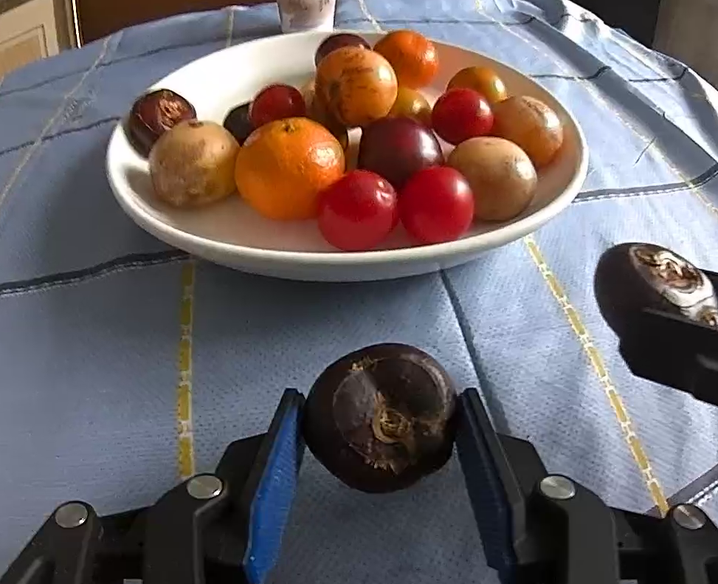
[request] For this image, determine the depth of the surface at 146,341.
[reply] Around 17.0 centimeters
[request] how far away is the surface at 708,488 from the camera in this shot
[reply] Around 12.4 centimeters
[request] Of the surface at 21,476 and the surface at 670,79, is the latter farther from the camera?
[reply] Yes
